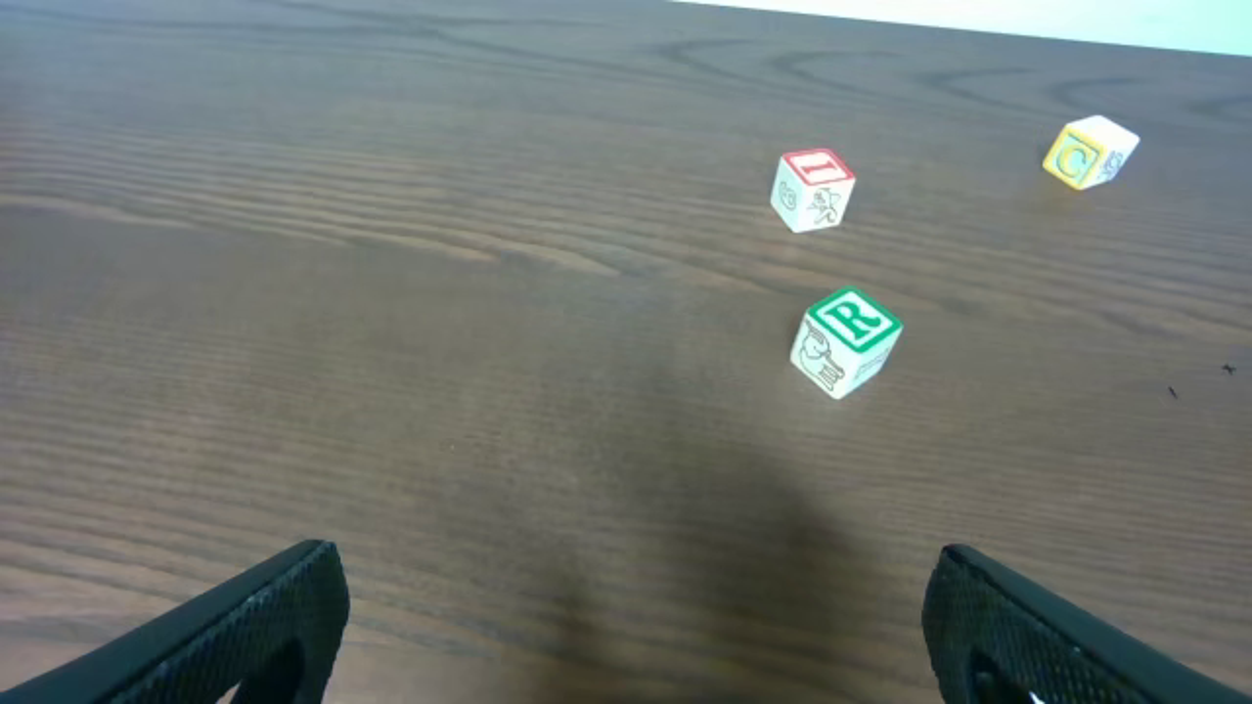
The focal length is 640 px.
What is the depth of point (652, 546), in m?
0.228
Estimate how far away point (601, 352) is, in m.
0.284
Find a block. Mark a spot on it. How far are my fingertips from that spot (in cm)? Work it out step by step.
Where the fingertips would meet: at (624, 577), depth ≈ 9.5 cm
Block: at (849, 329), depth ≈ 25.7 cm
Forward = object depth − fingertip depth = 25.7 − 9.5 = 16.2 cm
Right of the fingertips ≈ 9.0 cm
Down from the fingertips ≈ -4.3 cm
Distance = √(forward² + right² + down²) = √(16.2² + 9.0² + (-4.3)²) = 19.0 cm
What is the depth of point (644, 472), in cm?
24.7
